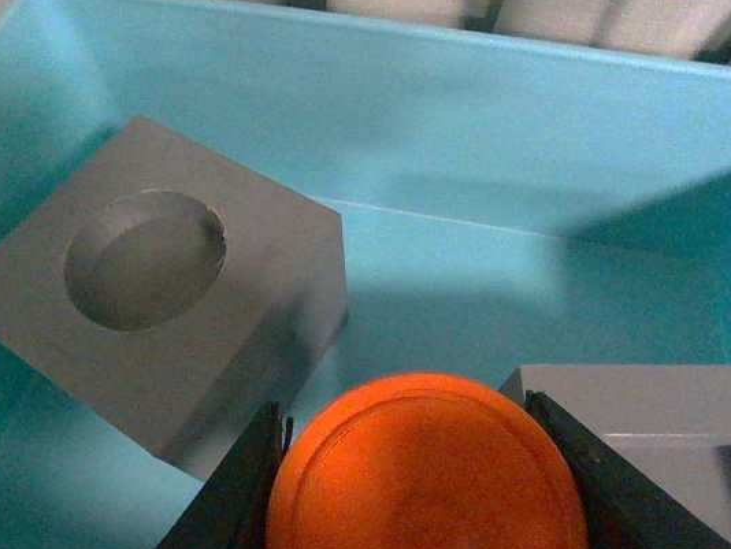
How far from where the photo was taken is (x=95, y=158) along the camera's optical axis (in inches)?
7.60

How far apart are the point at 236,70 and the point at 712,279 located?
23.4 cm

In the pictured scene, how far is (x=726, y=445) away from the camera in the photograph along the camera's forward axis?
153 millimetres

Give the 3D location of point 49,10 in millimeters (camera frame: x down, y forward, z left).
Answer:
(-104, 209, 124)

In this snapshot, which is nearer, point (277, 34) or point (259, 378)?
point (259, 378)

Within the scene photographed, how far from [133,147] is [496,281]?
0.556 feet

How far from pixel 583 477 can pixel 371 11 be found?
0.179 metres

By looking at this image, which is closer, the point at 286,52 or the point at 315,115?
the point at 286,52

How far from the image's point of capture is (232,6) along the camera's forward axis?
7.98 inches

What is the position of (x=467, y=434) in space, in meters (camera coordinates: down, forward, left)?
(0.024, 0.083, -0.015)

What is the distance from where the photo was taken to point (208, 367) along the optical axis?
0.499 feet

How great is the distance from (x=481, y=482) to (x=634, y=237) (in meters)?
0.220

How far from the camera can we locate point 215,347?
0.155 metres

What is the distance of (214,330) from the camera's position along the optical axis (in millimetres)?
158

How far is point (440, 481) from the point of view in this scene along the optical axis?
82 mm

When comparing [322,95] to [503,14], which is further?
[322,95]

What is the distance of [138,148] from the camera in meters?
0.195

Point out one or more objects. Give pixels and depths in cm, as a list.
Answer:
- round-recess cube [160, 288]: 17.3 cm
- box floor [474, 296]: 26.0 cm
